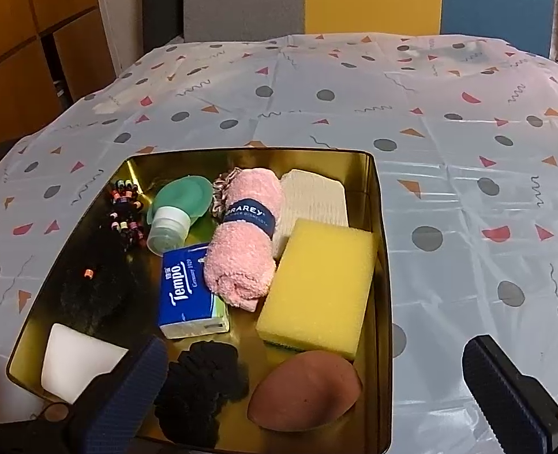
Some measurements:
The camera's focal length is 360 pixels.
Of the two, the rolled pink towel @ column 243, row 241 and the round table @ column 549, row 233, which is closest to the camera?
The rolled pink towel.
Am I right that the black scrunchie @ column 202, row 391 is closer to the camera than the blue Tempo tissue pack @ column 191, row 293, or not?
Yep.
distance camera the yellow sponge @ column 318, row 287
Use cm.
24.8cm.
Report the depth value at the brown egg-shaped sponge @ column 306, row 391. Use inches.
7.3in.
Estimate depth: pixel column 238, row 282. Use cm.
24.8cm.
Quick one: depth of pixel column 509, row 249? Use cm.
30.8cm.
